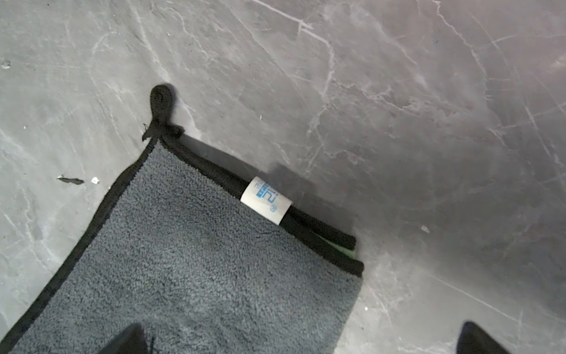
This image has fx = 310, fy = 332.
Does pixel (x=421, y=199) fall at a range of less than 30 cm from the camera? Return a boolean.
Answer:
True
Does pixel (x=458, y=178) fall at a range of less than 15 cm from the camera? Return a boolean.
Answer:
False
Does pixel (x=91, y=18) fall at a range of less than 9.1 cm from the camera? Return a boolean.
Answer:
False
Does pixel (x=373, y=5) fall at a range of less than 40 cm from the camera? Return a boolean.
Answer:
True
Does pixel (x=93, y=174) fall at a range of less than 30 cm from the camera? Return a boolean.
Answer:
True
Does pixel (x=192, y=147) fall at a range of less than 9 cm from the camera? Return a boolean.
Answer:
False
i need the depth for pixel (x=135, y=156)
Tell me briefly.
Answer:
The depth is 20.0 cm.
